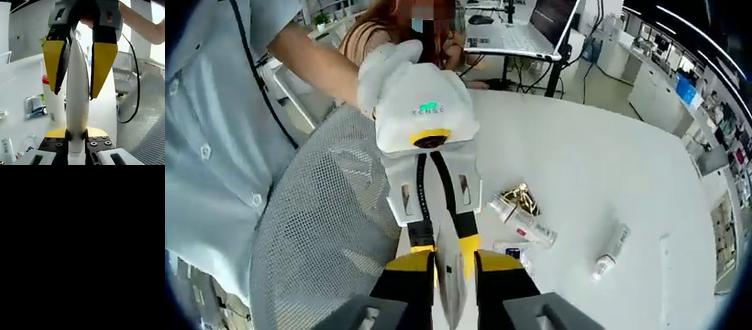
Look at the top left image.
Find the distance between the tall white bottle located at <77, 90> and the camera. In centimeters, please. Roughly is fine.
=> 8 cm.
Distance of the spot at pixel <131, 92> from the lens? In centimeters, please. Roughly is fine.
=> 28 cm.
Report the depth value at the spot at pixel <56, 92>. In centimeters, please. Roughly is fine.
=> 8 cm.
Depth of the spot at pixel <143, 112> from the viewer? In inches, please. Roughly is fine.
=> 8 in.
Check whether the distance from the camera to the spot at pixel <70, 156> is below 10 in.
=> Yes.
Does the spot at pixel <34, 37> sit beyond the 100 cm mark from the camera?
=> Yes.
